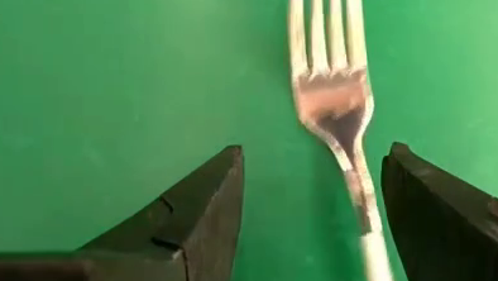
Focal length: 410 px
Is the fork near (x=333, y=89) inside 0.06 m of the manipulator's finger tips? Yes
